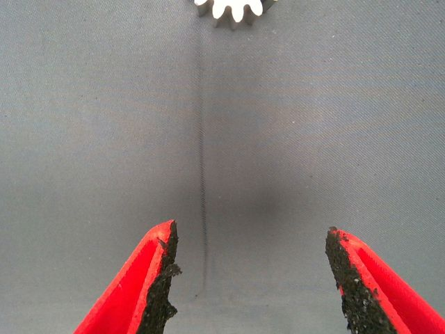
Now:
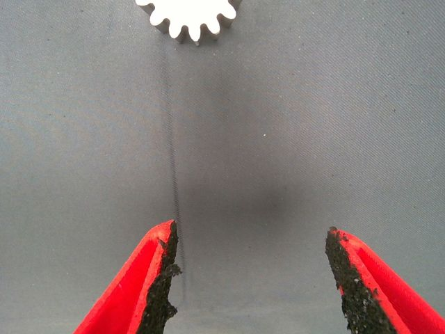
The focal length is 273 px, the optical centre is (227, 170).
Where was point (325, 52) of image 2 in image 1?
[358, 40]
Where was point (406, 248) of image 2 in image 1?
[426, 240]
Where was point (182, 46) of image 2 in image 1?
[217, 30]
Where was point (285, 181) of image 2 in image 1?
[311, 169]
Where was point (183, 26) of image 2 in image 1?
[227, 7]
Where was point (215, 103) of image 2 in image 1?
[247, 88]
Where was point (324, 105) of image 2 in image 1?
[353, 93]
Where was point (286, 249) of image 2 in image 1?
[308, 238]
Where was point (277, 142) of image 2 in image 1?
[305, 129]
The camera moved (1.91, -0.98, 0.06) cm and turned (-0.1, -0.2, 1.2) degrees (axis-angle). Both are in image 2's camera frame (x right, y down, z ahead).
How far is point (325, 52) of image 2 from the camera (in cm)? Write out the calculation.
Match in image 1: (358, 40)
Lens distortion: small
With the camera's turn undone = (358, 40) rotated by (0.1, 0.2, -1.2) degrees = (357, 36)
Disparity in x = 357 − 325 = 32 px
Pixels from centre = 357 − 227 = 130 px
Depth = (focal length × move right − pixels from centre × move ahead) / disparity = (273 × 1.91 − 130 × 0.06) / 32 = (521.43 − 7.8) / 32 = 513.63 / 32 = 16.1 cm
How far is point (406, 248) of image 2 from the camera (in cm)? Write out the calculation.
Match in image 1: (426, 240)
Lens distortion: small
With the camera's turn undone = (426, 240) rotated by (0.1, 0.2, -1.2) degrees = (429, 235)
Disparity in x = 429 − 406 = 23 px
Pixels from centre = 429 − 227 = 202 px
Depth = (focal length × move right − pixels from centre × move ahead) / disparity = (273 × 1.91 − 202 × 0.06) / 23 = (521.43 − 12.12) / 23 = 509.31 / 23 = 22.1 cm
